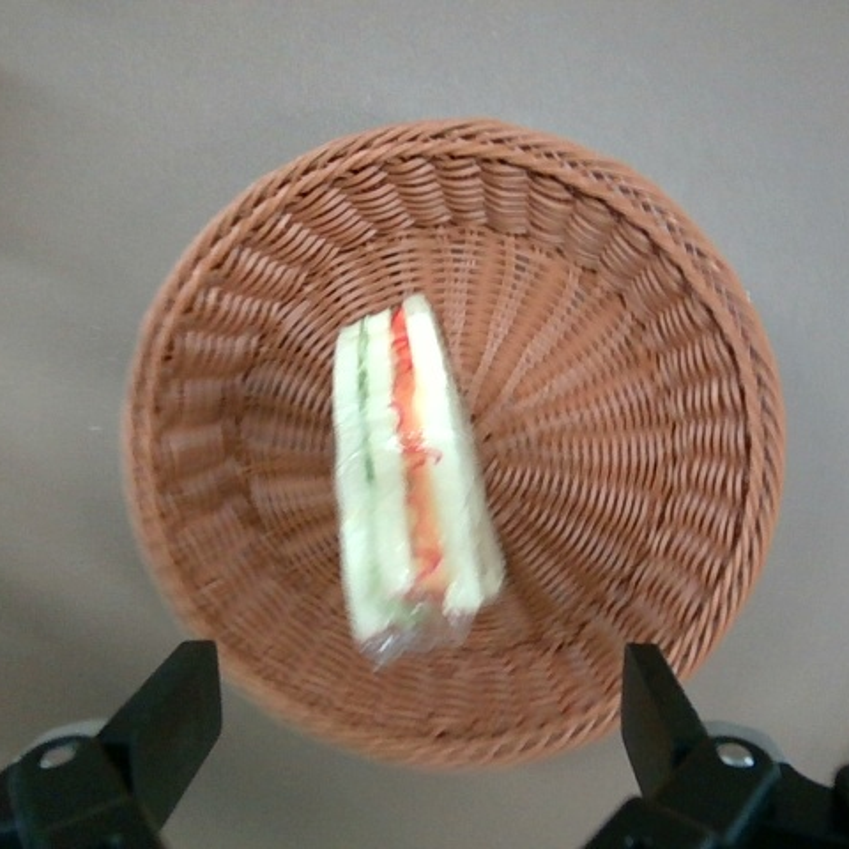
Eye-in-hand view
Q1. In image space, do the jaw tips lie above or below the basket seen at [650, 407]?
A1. In the image, the jaw tips are below the basket seen at [650, 407].

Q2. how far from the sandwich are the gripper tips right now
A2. 10.2 cm away.

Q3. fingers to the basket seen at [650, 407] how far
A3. The gap is 20.9 cm.

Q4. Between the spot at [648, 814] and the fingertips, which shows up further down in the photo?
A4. In the photo, the spot at [648, 814] appears further down.

